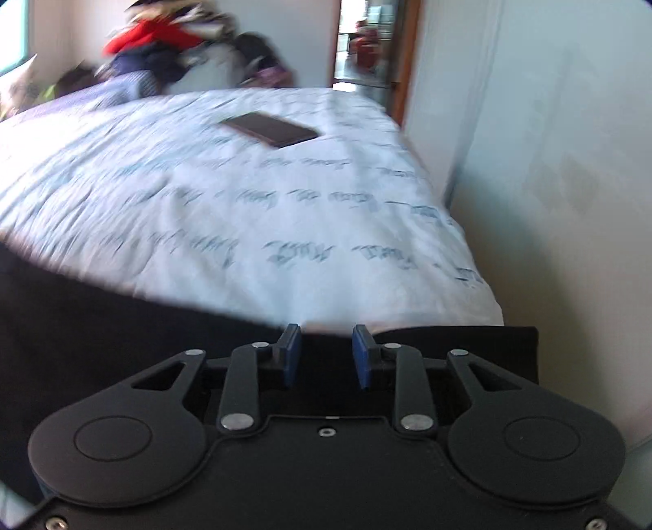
What is the distance between the camera and point <123, 307> in inches? Leave out the unit.
5.9
Depth ordering question: point <232, 336> in front of point <236, 402> relative to the camera?
No.
Along the optical axis, what's the offset from point <249, 399> to point <230, 190> in inches? Leave out the unit.
7.2
Taking depth into account, what's the distance between point <84, 238> and point <236, 402> in inches? Leave out the unit.
9.4
